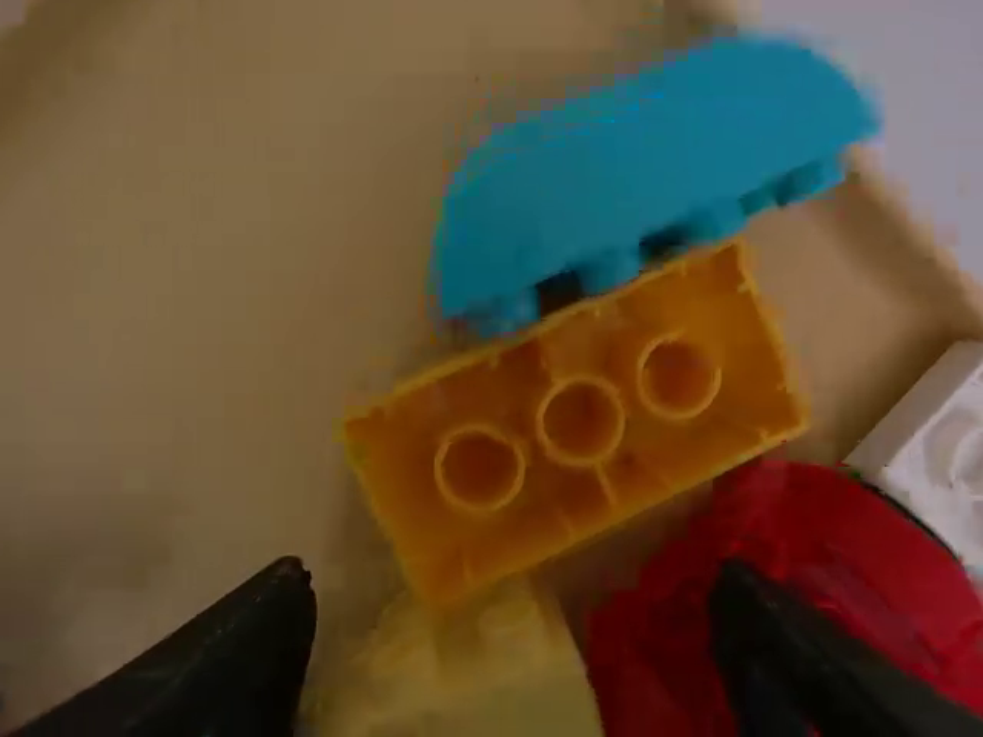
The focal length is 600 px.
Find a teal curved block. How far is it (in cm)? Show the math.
Pixel: (661, 160)
Endpoints: (430, 261), (851, 83)
Apparent span = √((851 − 430)² + (261 − 83)²) = 457 px
Actual span ≈ 6.4 cm
Depth = focal length × actual span / apparent span = 600 × 6.4 / 457 = 8.4 cm
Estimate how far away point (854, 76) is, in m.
0.114
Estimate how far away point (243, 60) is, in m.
0.102
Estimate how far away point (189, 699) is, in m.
0.060
